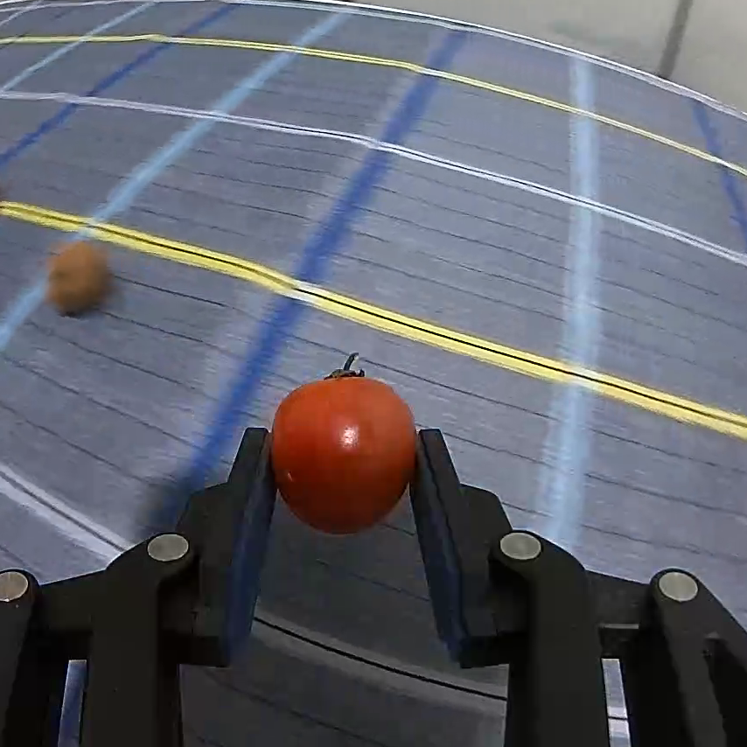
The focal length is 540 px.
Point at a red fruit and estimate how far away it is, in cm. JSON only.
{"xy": [342, 432], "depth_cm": 10.1}
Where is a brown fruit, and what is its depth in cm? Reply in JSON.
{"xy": [80, 275], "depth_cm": 17.7}
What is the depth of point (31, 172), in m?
0.254
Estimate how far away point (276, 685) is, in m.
0.109
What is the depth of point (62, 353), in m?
0.176
